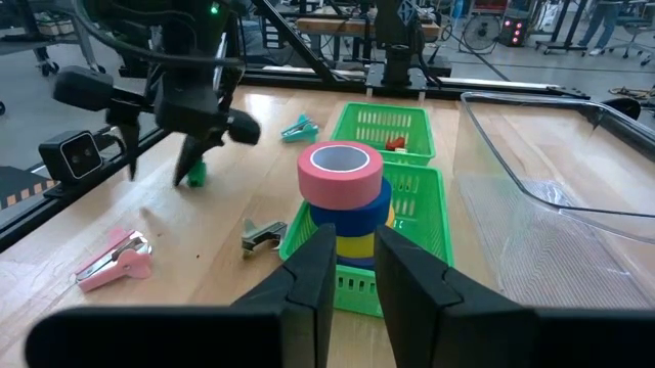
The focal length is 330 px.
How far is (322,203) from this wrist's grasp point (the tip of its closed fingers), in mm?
115

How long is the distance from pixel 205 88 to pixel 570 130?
58.5 centimetres

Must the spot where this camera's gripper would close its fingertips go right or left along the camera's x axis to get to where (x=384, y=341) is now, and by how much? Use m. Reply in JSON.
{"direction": "right", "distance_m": 0.029}

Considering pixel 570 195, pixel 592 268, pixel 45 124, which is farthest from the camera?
pixel 45 124

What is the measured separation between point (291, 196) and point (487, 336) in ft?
1.091

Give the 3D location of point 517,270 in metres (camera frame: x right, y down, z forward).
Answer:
(0.164, 0.075, 0.283)

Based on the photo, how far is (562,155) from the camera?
474mm

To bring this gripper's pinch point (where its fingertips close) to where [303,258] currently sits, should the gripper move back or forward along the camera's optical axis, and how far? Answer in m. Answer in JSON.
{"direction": "back", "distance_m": 0.030}

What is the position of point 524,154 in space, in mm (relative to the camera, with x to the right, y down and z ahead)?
(285, -42, 475)

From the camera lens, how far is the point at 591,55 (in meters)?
4.780

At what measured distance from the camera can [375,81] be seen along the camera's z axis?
697mm

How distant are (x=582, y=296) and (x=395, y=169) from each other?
0.603ft

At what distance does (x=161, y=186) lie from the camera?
0.382m

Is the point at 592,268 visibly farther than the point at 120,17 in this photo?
Yes

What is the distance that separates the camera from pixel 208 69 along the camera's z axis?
0.303 meters

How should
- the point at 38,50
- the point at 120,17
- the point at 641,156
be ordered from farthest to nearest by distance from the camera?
the point at 38,50 → the point at 641,156 → the point at 120,17

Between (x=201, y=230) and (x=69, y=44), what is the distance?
4876mm

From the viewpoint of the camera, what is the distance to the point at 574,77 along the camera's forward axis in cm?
389.1

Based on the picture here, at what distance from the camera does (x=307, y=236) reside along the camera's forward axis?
25.7 cm

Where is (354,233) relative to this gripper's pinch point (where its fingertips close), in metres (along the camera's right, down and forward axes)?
(0.009, 0.017, 0.124)

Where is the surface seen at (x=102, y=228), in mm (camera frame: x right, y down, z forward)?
(-216, 43, 316)

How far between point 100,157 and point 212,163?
0.127 m

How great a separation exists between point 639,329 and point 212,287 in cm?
26.7

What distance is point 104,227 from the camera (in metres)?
0.318

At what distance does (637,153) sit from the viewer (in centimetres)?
48.6

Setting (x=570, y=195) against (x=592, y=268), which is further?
(x=570, y=195)

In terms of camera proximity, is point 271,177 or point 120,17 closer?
point 120,17
